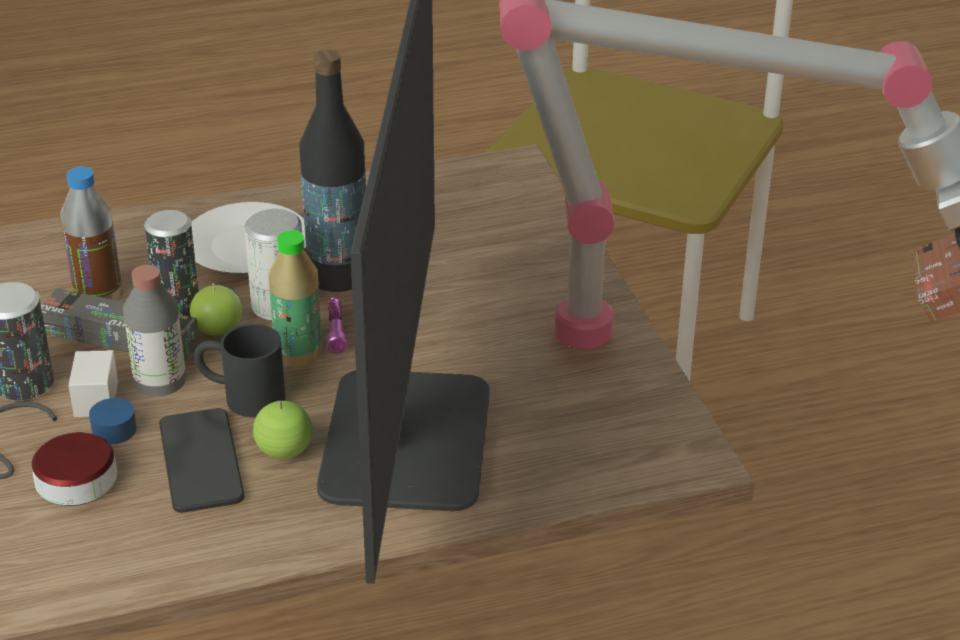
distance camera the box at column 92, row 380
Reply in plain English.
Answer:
Looking through the camera, the box at column 92, row 380 is about 1.9 meters away.
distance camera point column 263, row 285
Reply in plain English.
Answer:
Looking through the camera, point column 263, row 285 is about 2.0 meters away.
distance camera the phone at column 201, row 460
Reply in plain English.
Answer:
Looking through the camera, the phone at column 201, row 460 is about 1.8 meters away.
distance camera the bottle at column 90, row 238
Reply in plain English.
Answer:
Looking through the camera, the bottle at column 90, row 238 is about 2.0 meters away.
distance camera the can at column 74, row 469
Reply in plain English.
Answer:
Looking through the camera, the can at column 74, row 469 is about 1.8 meters away.
